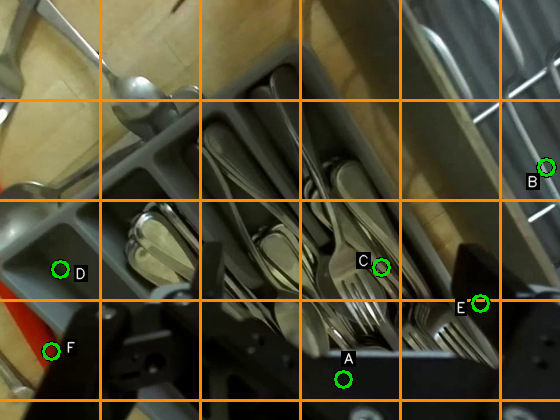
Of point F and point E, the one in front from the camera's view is point E.
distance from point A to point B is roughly 27.5 cm
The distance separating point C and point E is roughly 18.5 cm.
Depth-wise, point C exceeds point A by 24.7 cm.
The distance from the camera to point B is 29.4 cm.
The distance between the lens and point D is 31.8 cm.
